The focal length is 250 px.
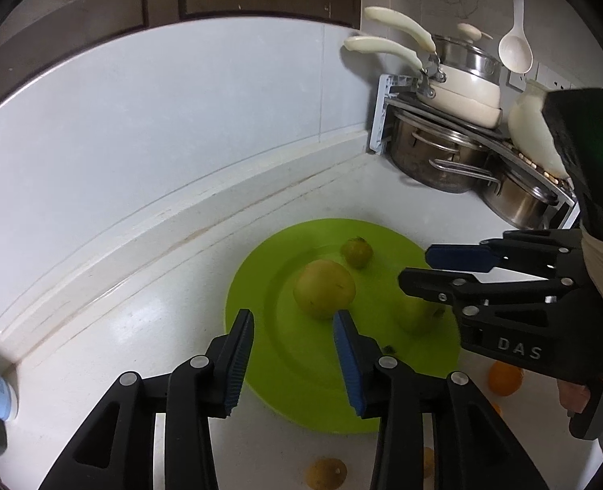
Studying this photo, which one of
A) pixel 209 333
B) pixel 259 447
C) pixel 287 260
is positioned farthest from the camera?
pixel 287 260

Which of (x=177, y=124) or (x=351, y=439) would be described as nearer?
(x=351, y=439)

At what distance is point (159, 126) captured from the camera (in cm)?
19.8

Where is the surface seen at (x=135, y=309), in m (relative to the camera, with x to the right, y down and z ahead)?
(-0.177, 0.068, 0.214)

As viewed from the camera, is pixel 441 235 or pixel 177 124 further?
pixel 441 235

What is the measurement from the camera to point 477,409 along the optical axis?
48mm

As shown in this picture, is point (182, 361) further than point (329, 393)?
Yes

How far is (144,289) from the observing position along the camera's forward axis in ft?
0.764

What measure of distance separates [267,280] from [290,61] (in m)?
0.271

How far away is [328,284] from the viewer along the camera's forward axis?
0.189 m

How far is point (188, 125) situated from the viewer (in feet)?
0.727

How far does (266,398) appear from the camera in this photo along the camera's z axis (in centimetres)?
15.1

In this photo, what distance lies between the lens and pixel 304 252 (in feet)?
0.857

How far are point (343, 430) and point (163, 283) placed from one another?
0.229 metres

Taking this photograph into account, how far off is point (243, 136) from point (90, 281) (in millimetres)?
255

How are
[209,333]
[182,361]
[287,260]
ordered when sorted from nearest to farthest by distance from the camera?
[182,361]
[209,333]
[287,260]

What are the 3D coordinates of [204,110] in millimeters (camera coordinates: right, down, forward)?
(-103, -147, 225)

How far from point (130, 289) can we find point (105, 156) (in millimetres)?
150

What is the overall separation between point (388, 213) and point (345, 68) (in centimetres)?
24.6

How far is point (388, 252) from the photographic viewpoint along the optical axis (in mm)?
261

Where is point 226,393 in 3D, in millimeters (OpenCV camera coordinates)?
(-24, 48, 66)

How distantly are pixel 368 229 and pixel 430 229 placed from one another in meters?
0.110

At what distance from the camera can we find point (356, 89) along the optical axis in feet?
1.202
